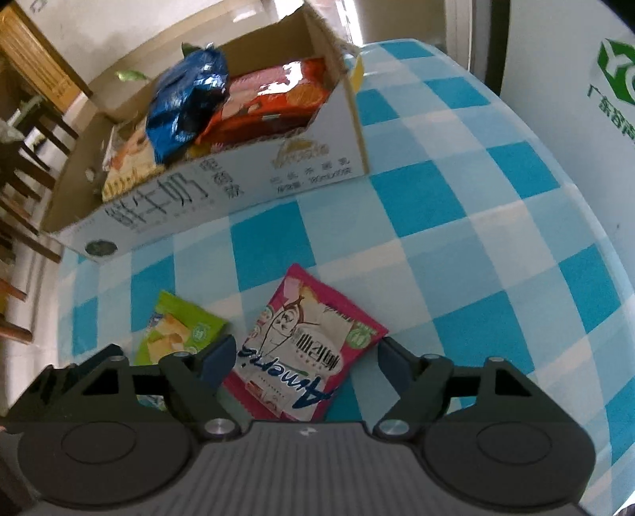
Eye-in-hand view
Is the point at 458,203 more than 0.4 m from where the picture was taken?
Answer:
No.
depth of the point at 521,326
[meters]
Answer:
~0.144 m.
Checking: how far is the point at 207,325 from the point at 401,174? [meters]
Answer:
~0.173 m.
How far is the point at 481,139 from me, looking through this camera? [meters]
Answer:
~0.203 m.
What's the distance to the point at 207,325 from the camera position? [meters]
Answer:
~0.185 m.
Tell me: the point at 160,255 or the point at 132,207, which is nearer the camera?
Answer:
The point at 132,207.
Please compute the straight-line distance between the point at 481,139 and the point at 521,326. [meters]
Answer:
~0.159 m.
